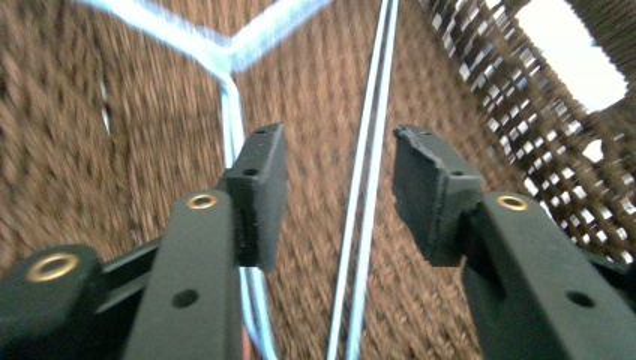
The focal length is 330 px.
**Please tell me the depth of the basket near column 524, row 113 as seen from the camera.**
~0.210 metres.

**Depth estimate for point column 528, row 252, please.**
~0.061 metres.

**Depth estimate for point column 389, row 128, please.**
~0.224 metres.

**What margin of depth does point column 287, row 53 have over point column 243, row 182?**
~0.150 metres.

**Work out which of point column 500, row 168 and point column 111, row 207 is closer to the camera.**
Point column 111, row 207.

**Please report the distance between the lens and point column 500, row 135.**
~0.231 metres.

